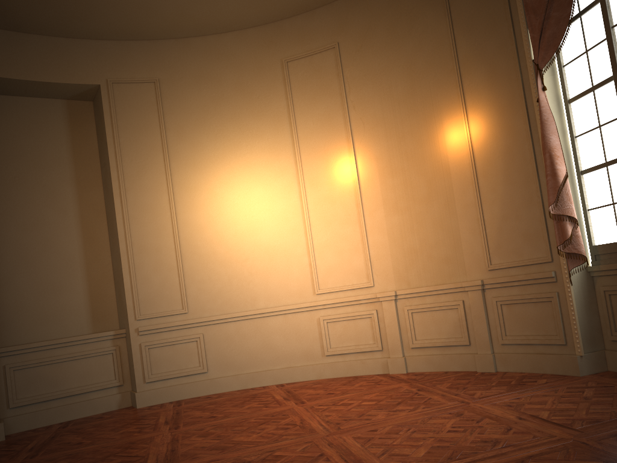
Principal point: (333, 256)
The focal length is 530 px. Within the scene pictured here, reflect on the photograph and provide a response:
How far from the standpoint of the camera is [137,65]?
6346mm

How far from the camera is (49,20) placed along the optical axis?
224 inches

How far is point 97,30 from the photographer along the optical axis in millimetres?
6033

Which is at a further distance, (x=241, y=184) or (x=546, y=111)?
(x=241, y=184)

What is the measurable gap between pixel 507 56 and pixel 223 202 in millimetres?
3466

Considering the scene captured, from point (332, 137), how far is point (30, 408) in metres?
4.38

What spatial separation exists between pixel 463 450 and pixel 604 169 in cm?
263

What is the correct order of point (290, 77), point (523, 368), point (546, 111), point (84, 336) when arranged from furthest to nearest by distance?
point (290, 77), point (84, 336), point (523, 368), point (546, 111)

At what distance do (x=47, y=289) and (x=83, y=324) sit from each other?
0.56 m

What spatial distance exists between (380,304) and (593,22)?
10.8 feet

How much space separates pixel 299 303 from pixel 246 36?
3282mm

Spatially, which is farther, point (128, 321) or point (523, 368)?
point (128, 321)

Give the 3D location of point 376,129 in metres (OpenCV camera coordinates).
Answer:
(0.48, -1.39, 5.90)

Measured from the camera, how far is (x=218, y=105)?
6.44 m

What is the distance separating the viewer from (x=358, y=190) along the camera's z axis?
236 inches

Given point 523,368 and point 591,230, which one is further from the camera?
point 523,368

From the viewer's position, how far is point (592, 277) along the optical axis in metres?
4.55

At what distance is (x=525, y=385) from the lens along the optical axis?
438cm

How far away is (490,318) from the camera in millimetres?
5157

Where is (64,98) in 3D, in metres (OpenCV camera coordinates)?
(-3.24, -1.90, 6.43)

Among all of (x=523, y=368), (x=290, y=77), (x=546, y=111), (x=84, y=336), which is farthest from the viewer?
(x=290, y=77)

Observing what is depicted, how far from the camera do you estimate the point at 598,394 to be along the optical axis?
3779 mm

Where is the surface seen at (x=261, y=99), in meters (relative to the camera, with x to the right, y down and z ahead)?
(-0.86, -1.87, 6.40)
